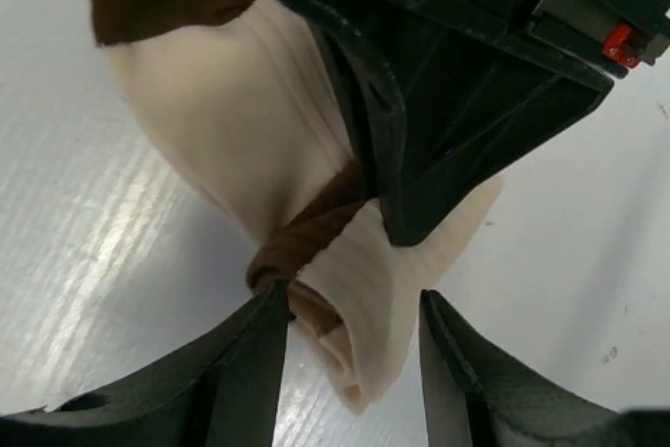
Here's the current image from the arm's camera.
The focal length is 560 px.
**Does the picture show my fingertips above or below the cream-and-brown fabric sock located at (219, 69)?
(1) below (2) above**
(1) below

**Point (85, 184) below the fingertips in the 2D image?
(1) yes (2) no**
(2) no

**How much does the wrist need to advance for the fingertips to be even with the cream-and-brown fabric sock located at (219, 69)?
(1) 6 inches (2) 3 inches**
(2) 3 inches

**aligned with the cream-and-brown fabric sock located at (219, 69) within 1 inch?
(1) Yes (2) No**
(2) No

